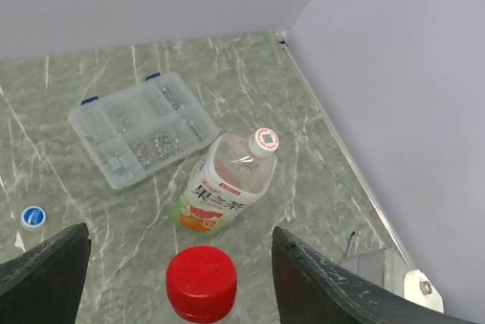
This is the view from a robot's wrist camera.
1. Is the red cap @ x=202, y=272's width under 8 centimeters?
A) No B) Yes
B
2. please estimate depth for the white cap @ x=264, y=141
A) 45 centimeters B) 90 centimeters
A
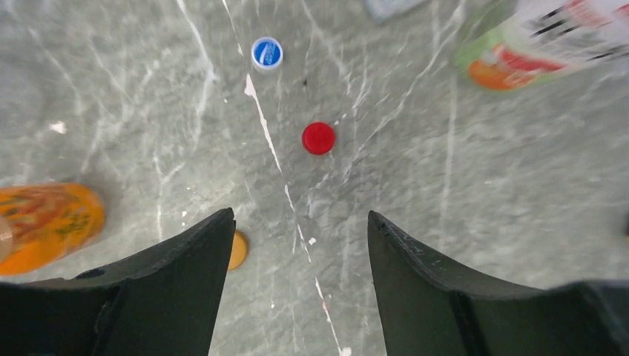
3. please estimate depth for the red cap
A) 196 centimeters B) 58 centimeters C) 107 centimeters D) 31 centimeters
D
